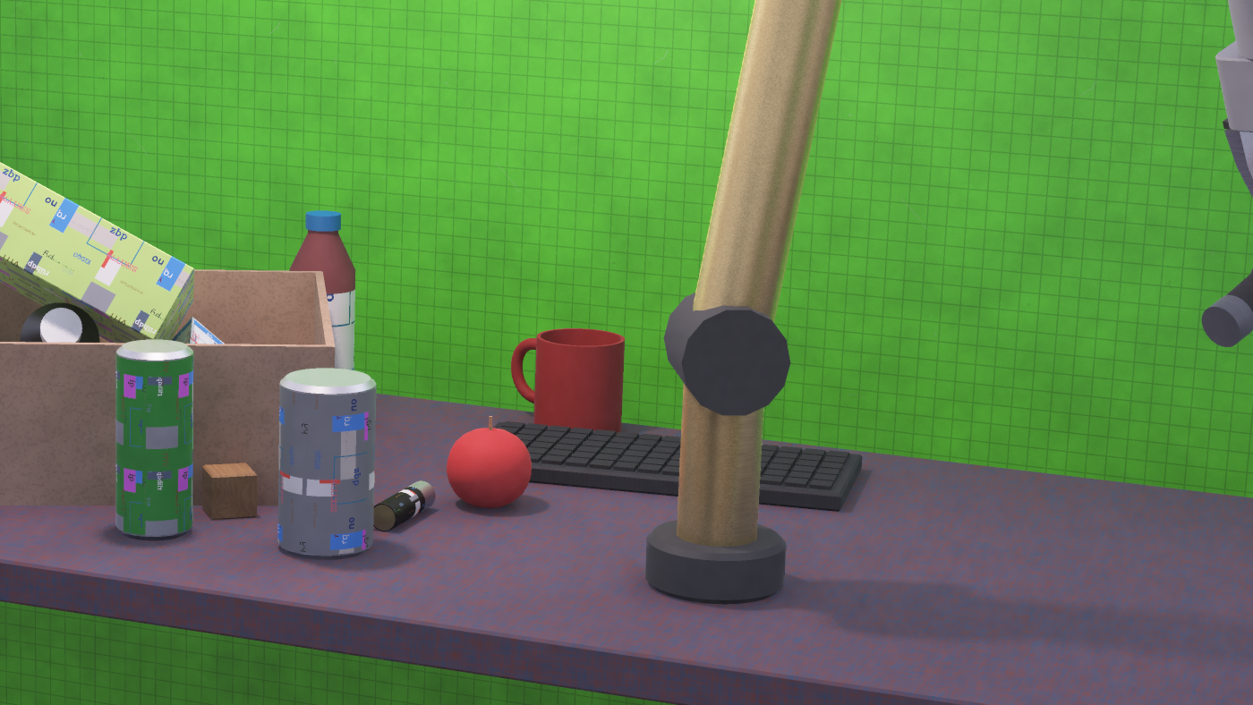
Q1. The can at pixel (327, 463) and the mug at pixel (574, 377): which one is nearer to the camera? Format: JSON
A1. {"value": "can"}

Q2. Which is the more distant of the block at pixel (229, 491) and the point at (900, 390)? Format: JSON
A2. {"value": "point at (900, 390)"}

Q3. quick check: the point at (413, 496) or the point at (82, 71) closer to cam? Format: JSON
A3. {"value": "point at (413, 496)"}

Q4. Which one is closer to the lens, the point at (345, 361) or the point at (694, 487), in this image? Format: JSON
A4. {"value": "point at (694, 487)"}

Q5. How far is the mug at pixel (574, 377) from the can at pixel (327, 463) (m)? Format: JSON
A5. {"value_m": 0.40}

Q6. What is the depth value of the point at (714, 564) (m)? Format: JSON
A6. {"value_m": 1.74}

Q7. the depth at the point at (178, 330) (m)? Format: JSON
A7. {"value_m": 2.20}

